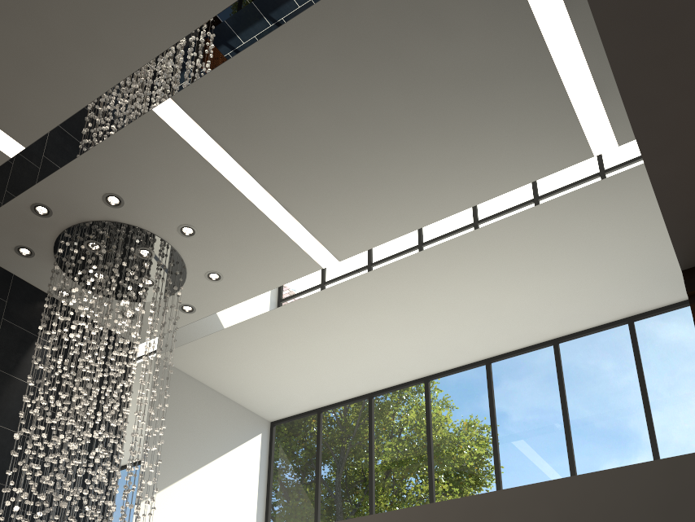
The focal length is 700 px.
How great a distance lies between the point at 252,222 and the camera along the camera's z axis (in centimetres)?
692

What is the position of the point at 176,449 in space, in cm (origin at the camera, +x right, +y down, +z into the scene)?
(-215, 231, 850)

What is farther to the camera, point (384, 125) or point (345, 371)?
point (345, 371)

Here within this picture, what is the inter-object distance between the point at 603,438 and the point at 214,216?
185 inches

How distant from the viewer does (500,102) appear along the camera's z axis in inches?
230

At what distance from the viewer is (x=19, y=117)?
6.00 m

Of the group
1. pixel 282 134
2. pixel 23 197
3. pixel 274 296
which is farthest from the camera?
pixel 274 296

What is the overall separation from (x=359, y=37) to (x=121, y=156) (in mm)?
2267

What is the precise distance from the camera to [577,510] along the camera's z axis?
16.1 ft

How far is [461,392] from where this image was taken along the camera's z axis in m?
8.79

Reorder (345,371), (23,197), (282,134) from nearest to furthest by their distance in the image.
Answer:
1. (282,134)
2. (23,197)
3. (345,371)

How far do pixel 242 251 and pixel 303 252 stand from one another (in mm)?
601

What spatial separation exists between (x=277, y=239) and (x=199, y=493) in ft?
11.9

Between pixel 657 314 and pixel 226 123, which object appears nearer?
pixel 226 123

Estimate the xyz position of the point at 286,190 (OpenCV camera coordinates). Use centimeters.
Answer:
(-54, -60, 659)

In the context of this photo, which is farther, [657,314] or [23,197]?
[657,314]

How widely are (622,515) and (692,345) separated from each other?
11.2 feet

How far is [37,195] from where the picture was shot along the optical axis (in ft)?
21.9

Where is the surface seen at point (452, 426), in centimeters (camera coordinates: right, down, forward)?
(132, 203, 859)

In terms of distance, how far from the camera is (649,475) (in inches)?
188

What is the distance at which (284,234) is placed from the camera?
705 cm

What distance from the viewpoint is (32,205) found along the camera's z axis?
22.2 feet

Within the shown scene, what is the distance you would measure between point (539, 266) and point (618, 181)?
1249 millimetres
